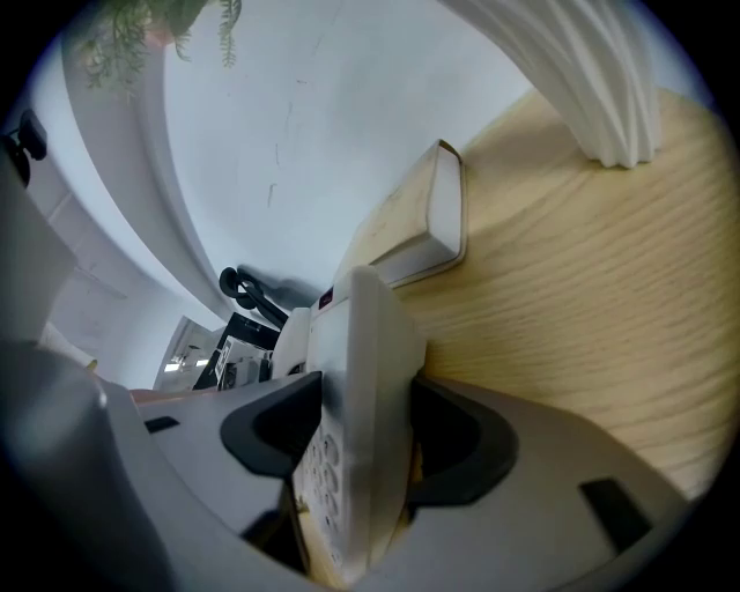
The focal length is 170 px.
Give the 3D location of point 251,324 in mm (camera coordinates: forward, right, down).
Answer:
(1456, -1117, 301)

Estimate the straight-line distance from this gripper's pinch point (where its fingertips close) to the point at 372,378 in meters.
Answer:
0.040

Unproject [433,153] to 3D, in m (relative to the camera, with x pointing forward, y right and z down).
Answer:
(0.148, 0.066, -0.145)

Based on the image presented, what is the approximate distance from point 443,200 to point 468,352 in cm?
11.1

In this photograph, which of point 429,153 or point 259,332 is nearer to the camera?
point 429,153

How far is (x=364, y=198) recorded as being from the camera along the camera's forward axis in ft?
0.973

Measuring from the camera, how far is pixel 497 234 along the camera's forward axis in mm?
99

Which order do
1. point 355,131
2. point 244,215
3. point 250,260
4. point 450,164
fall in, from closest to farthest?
point 450,164
point 355,131
point 244,215
point 250,260

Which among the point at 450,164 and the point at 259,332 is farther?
the point at 259,332

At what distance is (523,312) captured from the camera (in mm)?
71

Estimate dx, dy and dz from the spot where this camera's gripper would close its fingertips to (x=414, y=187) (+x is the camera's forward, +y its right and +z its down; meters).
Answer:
(0.038, 0.048, -0.150)

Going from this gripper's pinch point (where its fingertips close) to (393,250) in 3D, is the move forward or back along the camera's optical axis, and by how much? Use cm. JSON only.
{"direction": "forward", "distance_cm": 2.5}

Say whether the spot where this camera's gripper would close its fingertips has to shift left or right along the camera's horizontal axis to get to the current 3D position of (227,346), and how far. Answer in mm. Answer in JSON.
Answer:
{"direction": "left", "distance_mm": 220}

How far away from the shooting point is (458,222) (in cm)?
12.6

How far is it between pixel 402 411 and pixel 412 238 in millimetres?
106

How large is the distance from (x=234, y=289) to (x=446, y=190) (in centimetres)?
86.3

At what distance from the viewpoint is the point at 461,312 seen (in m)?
0.104

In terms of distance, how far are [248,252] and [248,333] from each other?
1213 mm

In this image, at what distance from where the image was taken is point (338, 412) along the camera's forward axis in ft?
0.234

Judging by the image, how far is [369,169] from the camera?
0.247m

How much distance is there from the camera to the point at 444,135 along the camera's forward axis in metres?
0.176

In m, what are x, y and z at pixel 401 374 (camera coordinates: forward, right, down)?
(0.084, 0.016, 0.042)

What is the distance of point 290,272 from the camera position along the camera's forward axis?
2.028ft

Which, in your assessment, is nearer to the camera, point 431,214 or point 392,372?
point 392,372

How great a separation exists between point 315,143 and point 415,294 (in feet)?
0.918

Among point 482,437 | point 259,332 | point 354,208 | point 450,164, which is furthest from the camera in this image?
point 259,332

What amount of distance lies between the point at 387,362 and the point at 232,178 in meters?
0.487
